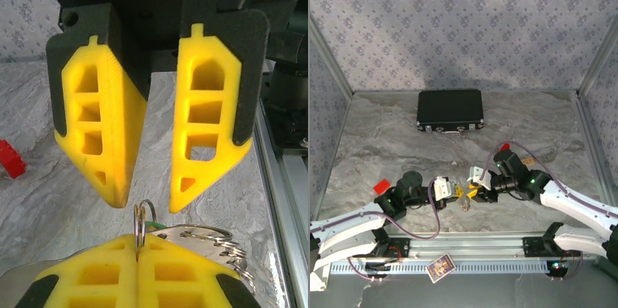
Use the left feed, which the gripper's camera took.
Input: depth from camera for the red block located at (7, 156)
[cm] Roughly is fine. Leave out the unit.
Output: 34
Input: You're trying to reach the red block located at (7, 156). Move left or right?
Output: left
